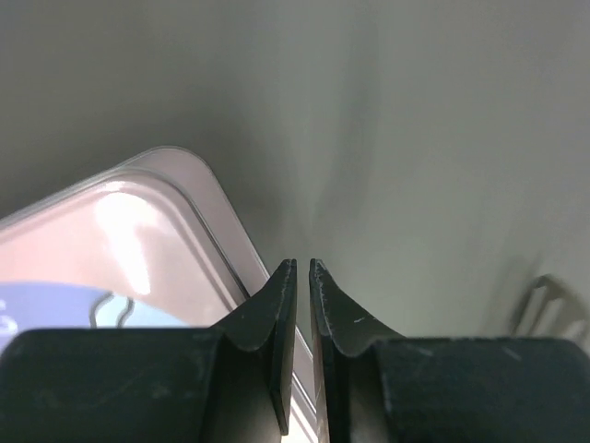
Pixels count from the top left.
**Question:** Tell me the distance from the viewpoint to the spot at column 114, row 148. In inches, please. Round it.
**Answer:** ~6in.

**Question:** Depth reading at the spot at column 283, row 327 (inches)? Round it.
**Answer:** ~4in.

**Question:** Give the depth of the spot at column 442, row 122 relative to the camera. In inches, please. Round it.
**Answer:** ~6in.

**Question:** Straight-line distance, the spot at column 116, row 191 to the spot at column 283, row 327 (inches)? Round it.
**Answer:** ~4in.

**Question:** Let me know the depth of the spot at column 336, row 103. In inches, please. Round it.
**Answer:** ~6in.

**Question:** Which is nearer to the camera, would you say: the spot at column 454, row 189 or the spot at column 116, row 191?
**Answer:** The spot at column 116, row 191.

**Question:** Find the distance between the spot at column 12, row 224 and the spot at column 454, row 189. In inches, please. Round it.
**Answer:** ~8in.

